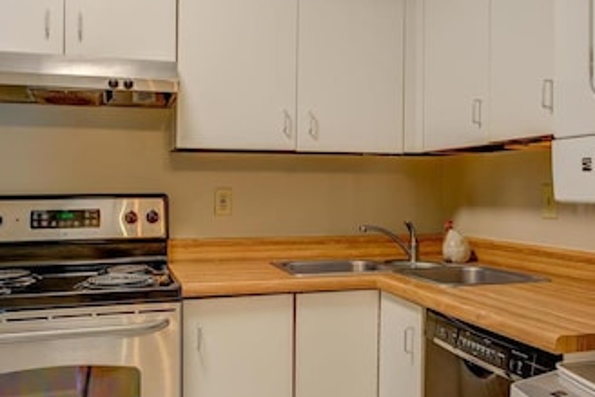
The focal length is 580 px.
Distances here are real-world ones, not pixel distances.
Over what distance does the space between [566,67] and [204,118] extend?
1341 mm

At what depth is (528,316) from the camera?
1346mm

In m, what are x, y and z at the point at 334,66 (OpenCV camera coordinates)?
(0.15, -0.52, 2.29)

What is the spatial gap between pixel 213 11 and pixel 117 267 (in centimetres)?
102

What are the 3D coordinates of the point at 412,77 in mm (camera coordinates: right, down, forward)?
(475, -498, 2377)

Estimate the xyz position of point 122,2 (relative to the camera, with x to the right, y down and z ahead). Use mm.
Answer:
(-611, -687, 2077)

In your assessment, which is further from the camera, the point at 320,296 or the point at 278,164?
the point at 278,164

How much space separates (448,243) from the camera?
8.03 feet

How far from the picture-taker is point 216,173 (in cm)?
248

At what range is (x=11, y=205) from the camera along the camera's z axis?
2222mm

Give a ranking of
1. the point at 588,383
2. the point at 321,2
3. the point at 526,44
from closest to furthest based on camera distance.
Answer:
the point at 588,383 → the point at 526,44 → the point at 321,2

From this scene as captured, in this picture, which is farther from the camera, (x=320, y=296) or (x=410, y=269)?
(x=410, y=269)

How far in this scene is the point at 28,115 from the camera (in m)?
2.29

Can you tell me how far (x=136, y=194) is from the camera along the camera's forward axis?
2.35m

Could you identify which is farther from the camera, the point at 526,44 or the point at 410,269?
the point at 410,269

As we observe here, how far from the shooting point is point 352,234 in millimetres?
2657

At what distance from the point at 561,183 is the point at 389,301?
2.96ft

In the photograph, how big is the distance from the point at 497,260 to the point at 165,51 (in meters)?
1.54

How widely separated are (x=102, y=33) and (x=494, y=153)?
1.58 m

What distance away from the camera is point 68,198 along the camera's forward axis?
7.47 feet

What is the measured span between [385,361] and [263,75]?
113 cm

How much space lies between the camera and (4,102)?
2258mm

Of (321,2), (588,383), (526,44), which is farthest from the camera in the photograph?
(321,2)
